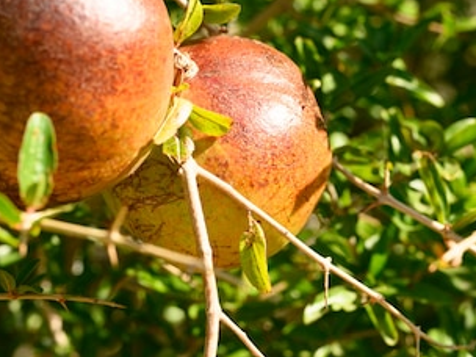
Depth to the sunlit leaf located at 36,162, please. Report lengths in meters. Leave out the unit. 0.506
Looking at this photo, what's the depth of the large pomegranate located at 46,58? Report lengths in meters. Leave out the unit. 0.522
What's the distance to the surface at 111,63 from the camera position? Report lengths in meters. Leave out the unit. 0.530
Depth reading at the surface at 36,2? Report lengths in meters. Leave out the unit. 0.523
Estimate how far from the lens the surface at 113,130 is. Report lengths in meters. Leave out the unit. 0.540
